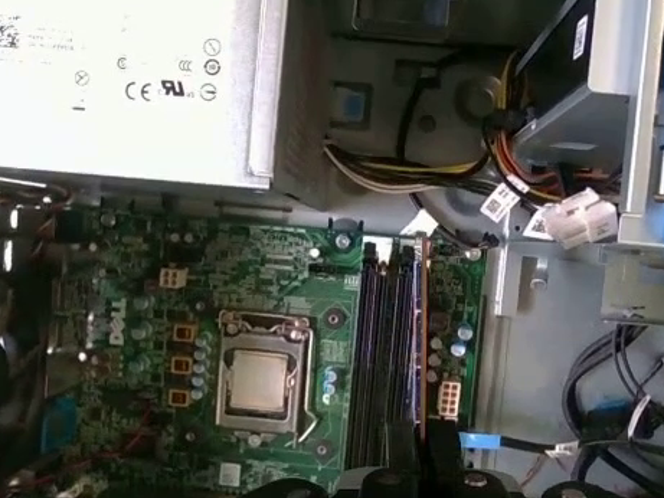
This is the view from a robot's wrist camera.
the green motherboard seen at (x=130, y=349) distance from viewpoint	32.9 centimeters
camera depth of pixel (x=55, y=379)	32.9 centimeters
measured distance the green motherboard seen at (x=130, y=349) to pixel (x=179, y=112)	19.2 centimeters
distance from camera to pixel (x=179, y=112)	17.8 centimeters
